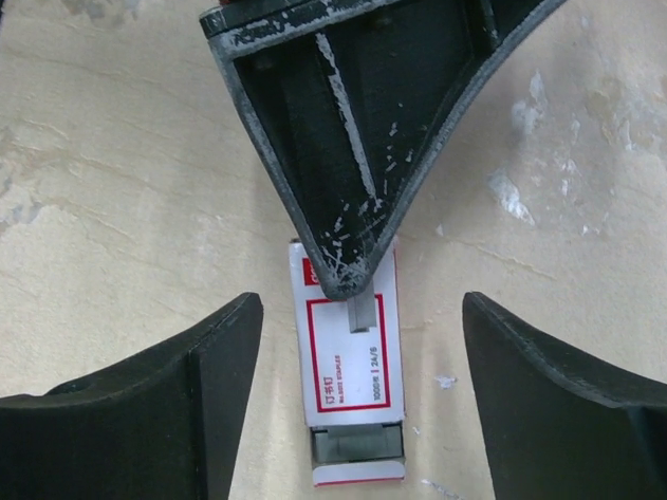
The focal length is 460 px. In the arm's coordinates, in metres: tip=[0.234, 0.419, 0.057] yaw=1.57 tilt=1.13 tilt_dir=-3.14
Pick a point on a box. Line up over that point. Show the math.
Box: pixel (349, 336)
Where the gripper would land: (361, 300)
Gap right in the image ≈ -0.004 m
Gap up in the image ≈ -0.011 m
Image right, in the arm's axes = (cos(yaw), sin(yaw)) = (cos(1.57), sin(1.57)) = (0.001, 1.000)
Image up, in the arm's axes = (-sin(yaw), cos(yaw)) = (-1.000, 0.001)
Move = gap right · image right + gap up · image up = -0.004 · (0.001, 1.000) + (-0.011) · (-1.000, 0.001) = (0.011, -0.004) m
Goal = tip + move = (0.234, 0.419) + (0.011, -0.004) = (0.245, 0.415) m
Distance to move = √(0.011² + (-0.004)²) = 0.012 m
Lined up before the move (within 0.02 m)? 0.012 < 0.02, so yes
